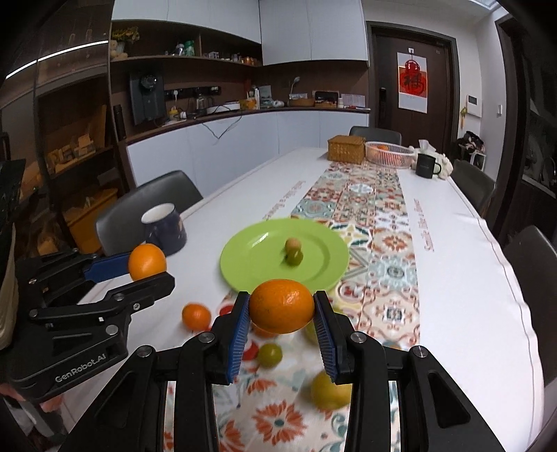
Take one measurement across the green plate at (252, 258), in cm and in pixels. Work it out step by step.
Physical size ≈ 22.1 cm
Edges: (221, 255), (349, 256)
Apparent size = √((349 - 221)² + (256 - 255)²) = 128 px
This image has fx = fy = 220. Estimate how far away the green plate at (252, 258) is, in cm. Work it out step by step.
Depth = focal length × physical size / apparent size = 220 × 22.1 / 128 = 38.0 cm
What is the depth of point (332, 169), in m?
0.815
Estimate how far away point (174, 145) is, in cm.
97.9
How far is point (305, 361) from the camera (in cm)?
22.5
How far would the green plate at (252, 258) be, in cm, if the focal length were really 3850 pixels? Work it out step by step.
Depth = focal length × physical size / apparent size = 3850 × 22.1 / 128 = 664.7 cm
